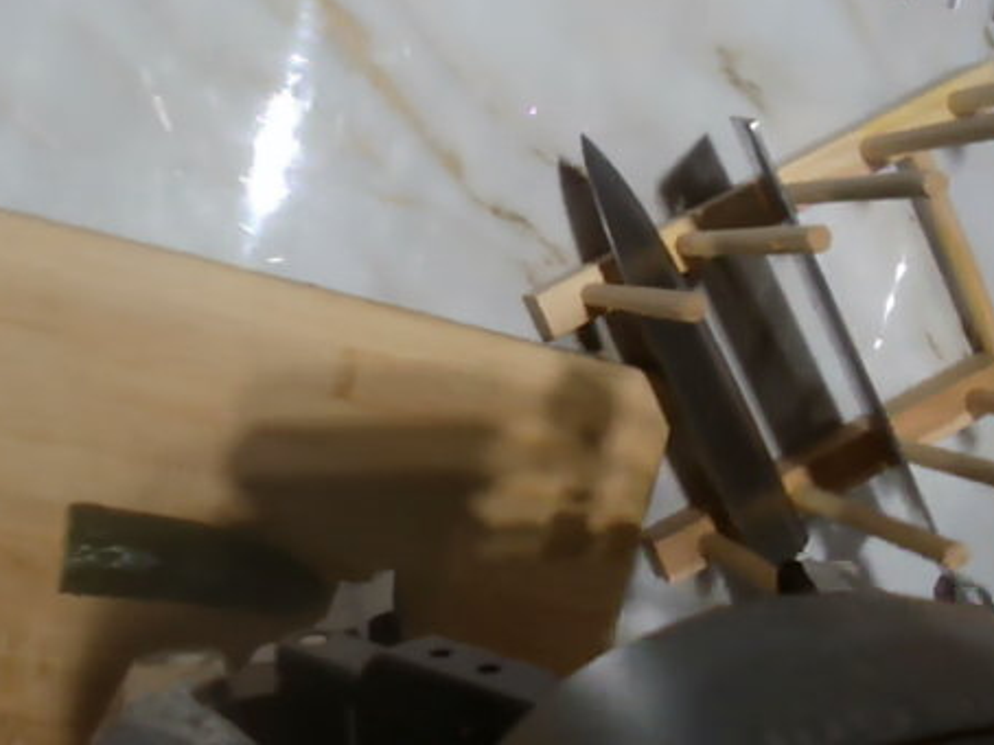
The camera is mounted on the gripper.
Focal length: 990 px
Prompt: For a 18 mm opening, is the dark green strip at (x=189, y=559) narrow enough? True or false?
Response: false

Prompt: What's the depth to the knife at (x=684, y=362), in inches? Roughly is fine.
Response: 15 in

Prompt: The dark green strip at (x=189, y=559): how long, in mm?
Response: 91 mm

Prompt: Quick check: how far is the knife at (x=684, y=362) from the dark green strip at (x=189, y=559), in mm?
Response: 196 mm

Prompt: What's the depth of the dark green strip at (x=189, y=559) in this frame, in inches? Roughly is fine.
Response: 14 in

